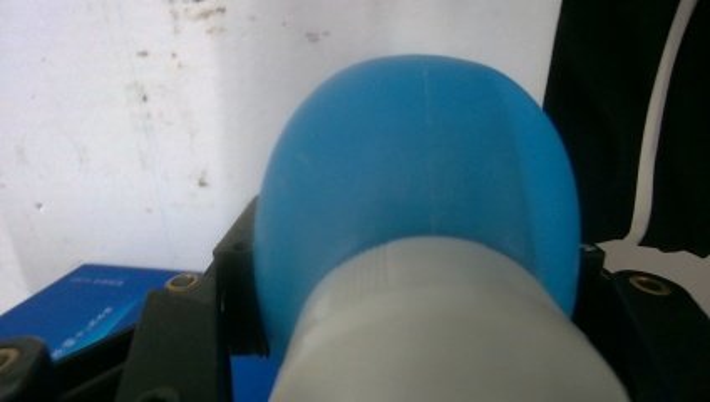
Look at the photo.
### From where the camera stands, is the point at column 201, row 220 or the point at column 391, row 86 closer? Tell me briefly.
It's the point at column 391, row 86.

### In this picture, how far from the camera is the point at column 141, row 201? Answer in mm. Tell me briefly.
Close to 307mm.

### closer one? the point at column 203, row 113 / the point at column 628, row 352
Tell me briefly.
The point at column 628, row 352, it seems.

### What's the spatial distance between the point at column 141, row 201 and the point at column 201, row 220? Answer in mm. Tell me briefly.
Roughly 53mm.

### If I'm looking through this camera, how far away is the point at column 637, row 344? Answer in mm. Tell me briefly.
Roughly 70mm.

